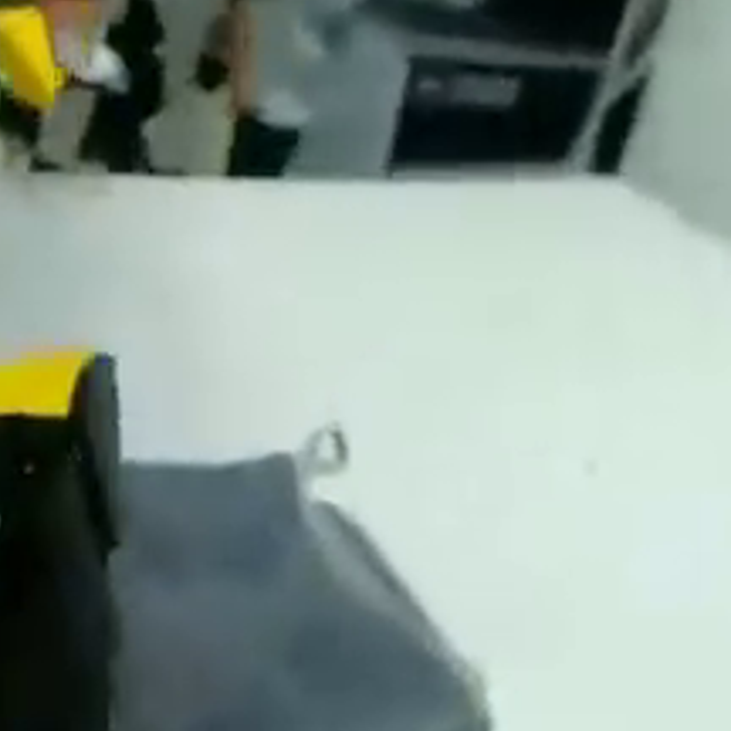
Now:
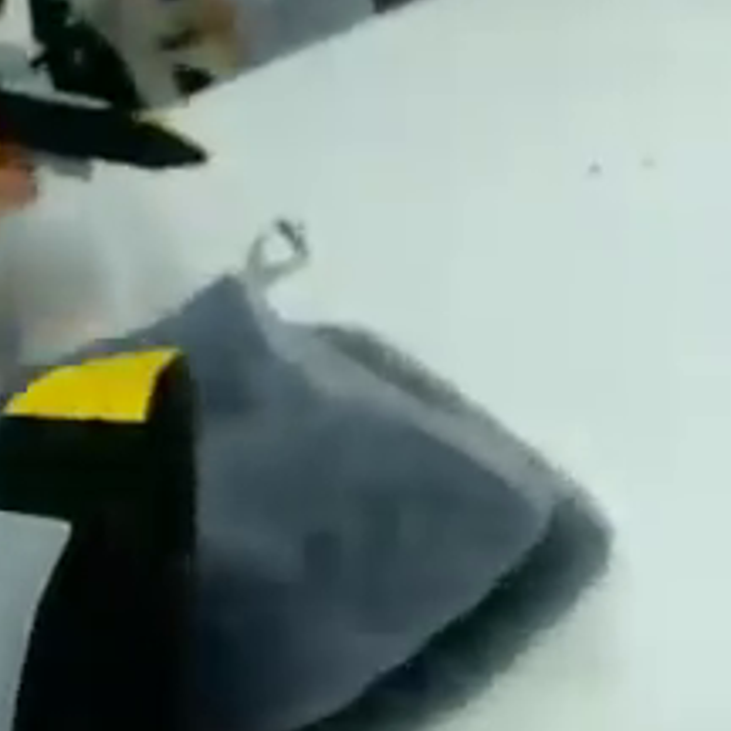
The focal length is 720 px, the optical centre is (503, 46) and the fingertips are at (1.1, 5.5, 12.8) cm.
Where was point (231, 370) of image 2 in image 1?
[266, 526]
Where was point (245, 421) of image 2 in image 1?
[267, 568]
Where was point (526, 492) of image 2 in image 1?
[444, 687]
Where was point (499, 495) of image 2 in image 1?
[423, 683]
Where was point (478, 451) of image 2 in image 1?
[419, 642]
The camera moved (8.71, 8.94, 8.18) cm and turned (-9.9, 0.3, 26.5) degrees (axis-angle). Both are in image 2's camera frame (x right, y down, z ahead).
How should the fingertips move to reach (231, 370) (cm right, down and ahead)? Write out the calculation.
Match in image 1: (266, 526)
Lens distortion: too large to triangulate
Estimated depth ~ 22.3 cm
Right of the camera ~ -9.6 cm
Down from the camera ~ 11.5 cm
Offset = (right, down, depth) - fingertips = (-9.6, 11.5, 22.3) - (1.1, 5.5, 12.8) = (-10.7, 6.0, 9.5) cm
Would the fingertips close on that exact spot? no
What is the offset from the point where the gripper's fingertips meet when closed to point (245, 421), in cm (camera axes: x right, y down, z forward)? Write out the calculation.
Match in image 1: (267, 568)
Lens distortion: too large to triangulate
Estimated depth ~ 20.0 cm
Right of the camera ~ -8.4 cm
Down from the camera ~ 12.2 cm
Offset = (right, down, depth) - fingertips = (-8.4, 12.2, 20.0) - (1.1, 5.5, 12.8) = (-9.5, 6.7, 7.2) cm
Would the fingertips close on that exact spot? no
